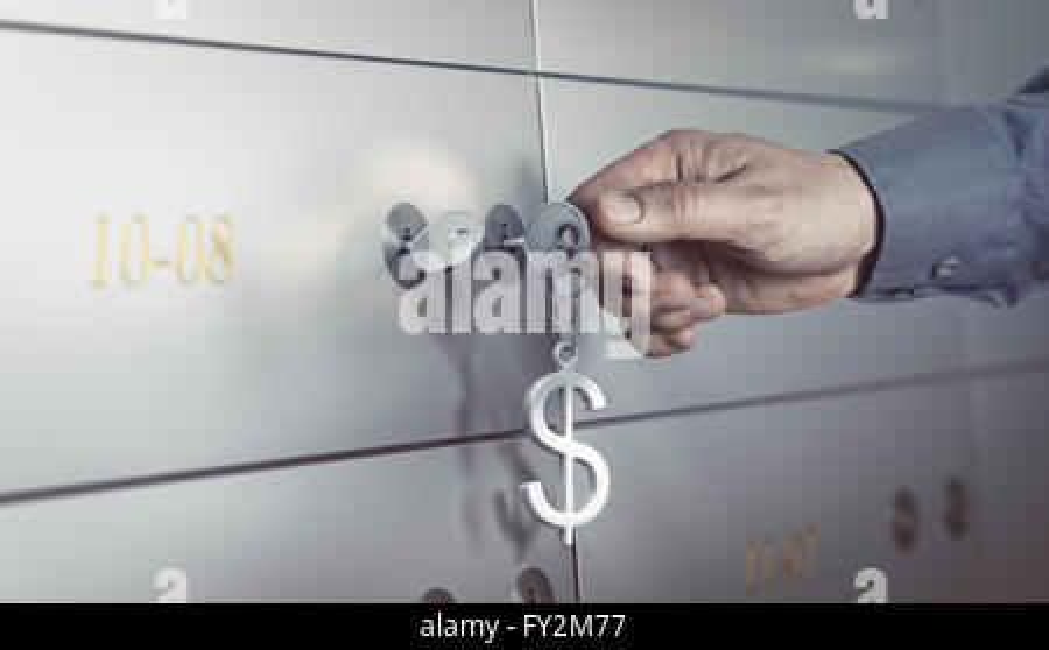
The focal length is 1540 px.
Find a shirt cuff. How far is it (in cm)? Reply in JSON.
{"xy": [942, 208], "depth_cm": 65.2}
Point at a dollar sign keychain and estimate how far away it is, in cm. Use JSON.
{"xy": [567, 399], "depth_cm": 59.9}
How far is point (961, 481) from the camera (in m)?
0.798
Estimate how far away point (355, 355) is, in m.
0.599
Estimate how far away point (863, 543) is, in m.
0.745
